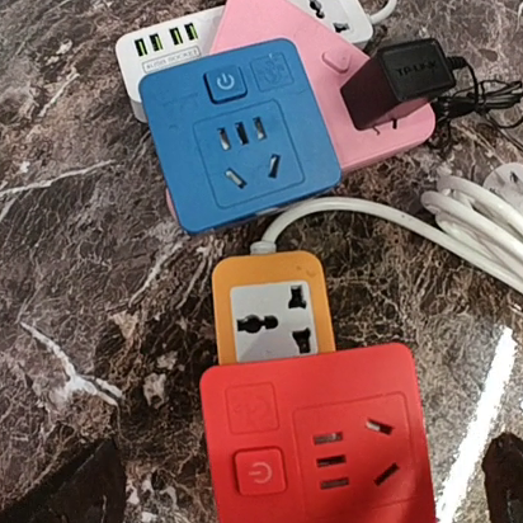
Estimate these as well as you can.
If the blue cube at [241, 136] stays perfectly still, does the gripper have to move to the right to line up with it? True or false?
false
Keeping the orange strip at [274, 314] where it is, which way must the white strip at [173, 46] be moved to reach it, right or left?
right
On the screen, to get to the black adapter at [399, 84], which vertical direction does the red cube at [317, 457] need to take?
up
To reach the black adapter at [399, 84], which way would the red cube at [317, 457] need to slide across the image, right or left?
right
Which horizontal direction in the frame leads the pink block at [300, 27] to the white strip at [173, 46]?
left
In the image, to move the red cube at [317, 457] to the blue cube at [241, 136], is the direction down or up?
up
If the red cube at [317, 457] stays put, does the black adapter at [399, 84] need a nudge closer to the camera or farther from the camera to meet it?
closer
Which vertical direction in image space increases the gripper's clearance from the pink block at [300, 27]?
down
